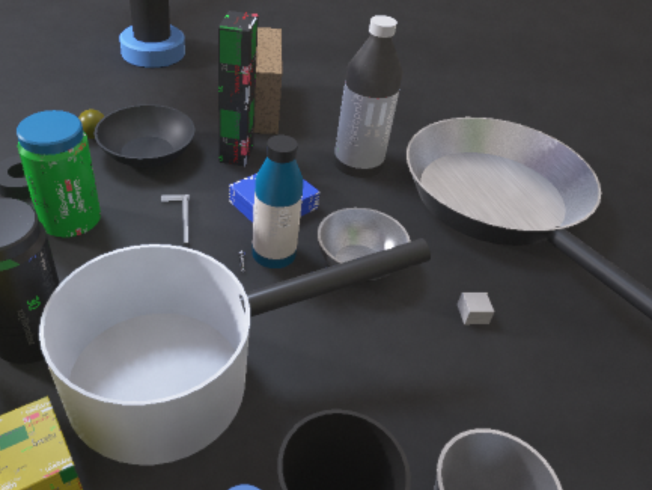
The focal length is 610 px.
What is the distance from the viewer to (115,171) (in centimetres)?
77.9

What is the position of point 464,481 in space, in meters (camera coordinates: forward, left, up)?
(0.503, -0.110, -0.190)

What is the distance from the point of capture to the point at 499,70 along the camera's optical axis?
43.35 inches

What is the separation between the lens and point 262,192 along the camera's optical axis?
616 millimetres

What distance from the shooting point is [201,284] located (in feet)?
1.887

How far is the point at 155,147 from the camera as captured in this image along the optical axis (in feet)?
2.692

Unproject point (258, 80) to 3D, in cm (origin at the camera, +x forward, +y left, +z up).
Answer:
(82.1, 9.2, 22.2)

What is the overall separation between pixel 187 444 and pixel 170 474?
0.030 m

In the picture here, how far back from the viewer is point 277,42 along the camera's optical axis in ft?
2.894

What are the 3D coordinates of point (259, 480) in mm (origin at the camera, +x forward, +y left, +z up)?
(502, 55, -194)

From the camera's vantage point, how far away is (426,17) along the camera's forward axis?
49.00 inches

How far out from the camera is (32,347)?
0.535 m

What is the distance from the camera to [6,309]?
49.5 centimetres
